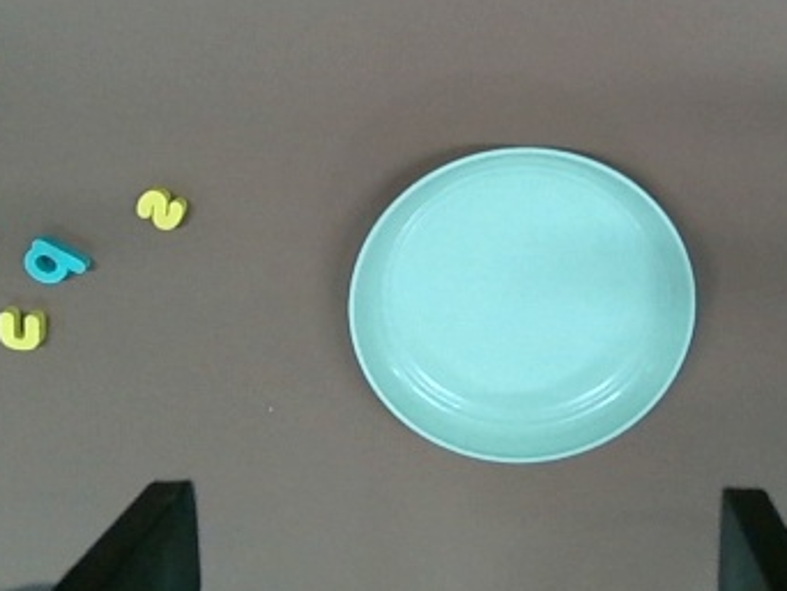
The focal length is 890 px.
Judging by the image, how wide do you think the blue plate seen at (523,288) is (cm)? About 19.6 centimetres
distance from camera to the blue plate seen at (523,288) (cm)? About 52.7 centimetres
